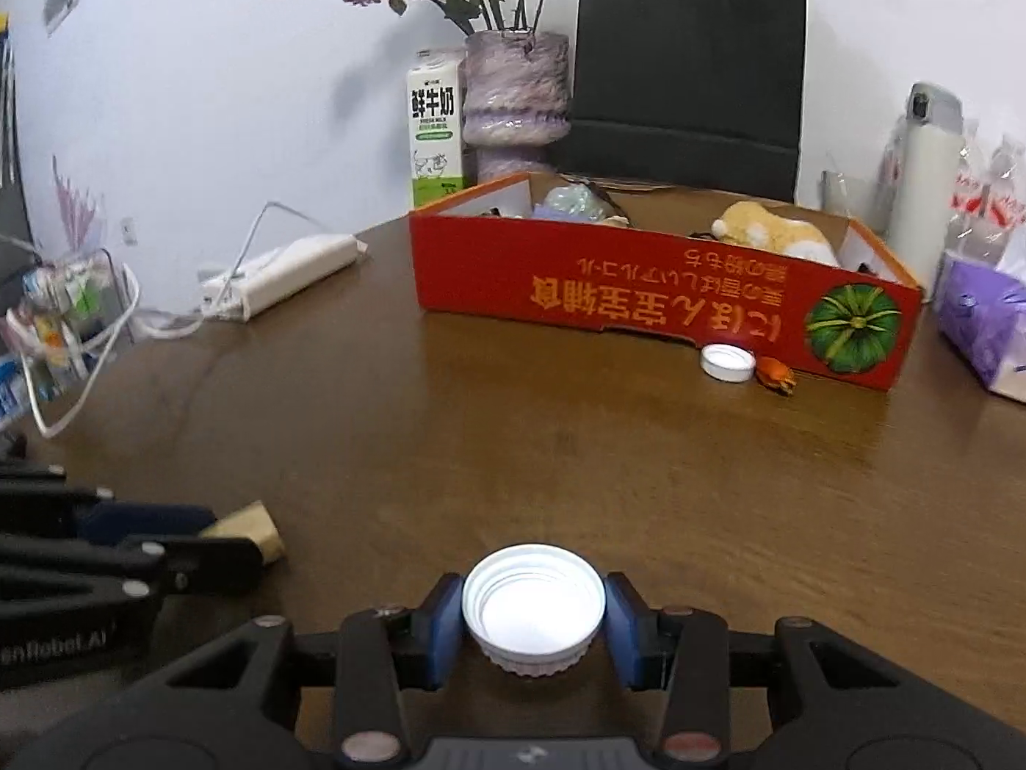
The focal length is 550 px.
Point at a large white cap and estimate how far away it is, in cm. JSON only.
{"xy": [533, 611], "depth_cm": 12.7}
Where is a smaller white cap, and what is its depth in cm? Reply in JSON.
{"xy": [728, 363], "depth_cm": 28.4}
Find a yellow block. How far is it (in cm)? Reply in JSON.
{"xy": [250, 524], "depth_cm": 17.7}
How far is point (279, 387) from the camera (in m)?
0.288
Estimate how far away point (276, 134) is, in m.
0.803
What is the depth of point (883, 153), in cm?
46.8
